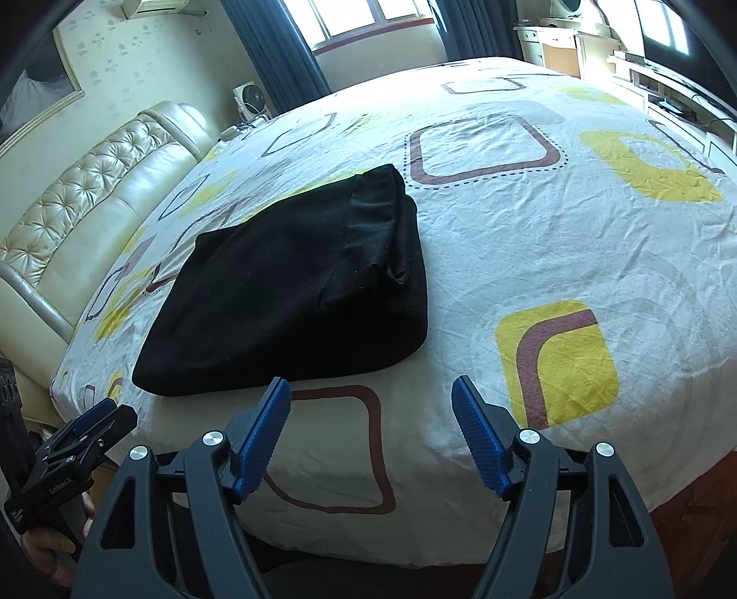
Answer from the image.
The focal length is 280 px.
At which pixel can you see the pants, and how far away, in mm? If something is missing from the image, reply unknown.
(x=295, y=295), 186 mm
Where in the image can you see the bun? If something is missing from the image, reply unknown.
unknown
